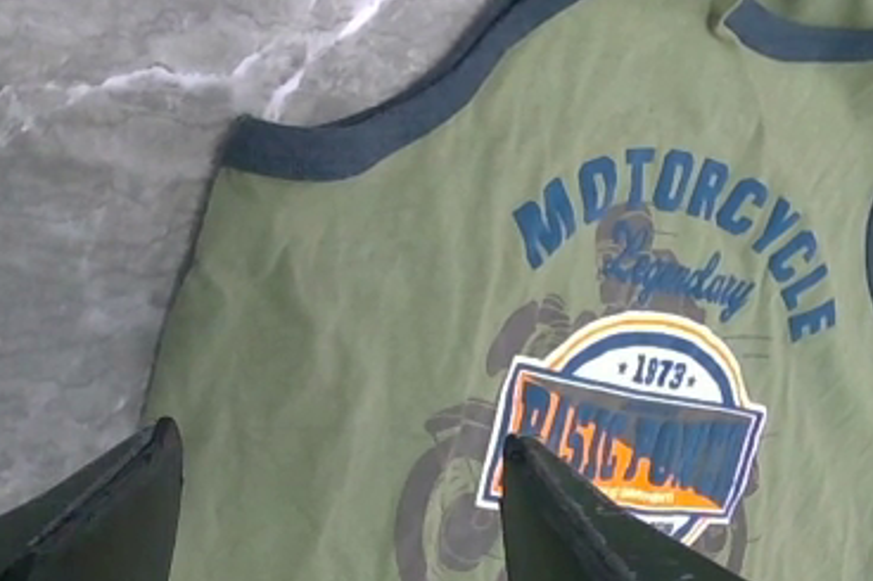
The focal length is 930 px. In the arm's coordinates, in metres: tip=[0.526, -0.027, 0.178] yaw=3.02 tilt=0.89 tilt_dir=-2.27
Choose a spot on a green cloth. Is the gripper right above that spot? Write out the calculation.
Green cloth: at (608, 240)
Going straight down, the gripper lands at: (67, 322)
Error right in the image ≈ 0.225 m
Error up in the image ≈ 0.019 m
Image right, in the arm's axes = (cos(yaw), sin(yaw)) = (cos(3.02), sin(3.02)) = (-0.993, 0.121)
Image up, in the arm's axes = (-sin(yaw), cos(yaw)) = (-0.121, -0.993)
Move = error right · image right + error up · image up = 0.225 · (-0.993, 0.121) + 0.019 · (-0.121, -0.993) = (-0.226, 0.008) m
Goal = tip + move = (0.526, -0.027) + (-0.226, 0.008) = (0.300, -0.019) m
Distance to move = √((-0.226)² + 0.008²) = 0.226 m
Lined up (within 0.02 m)? 0.226 ≥ 0.02, so no
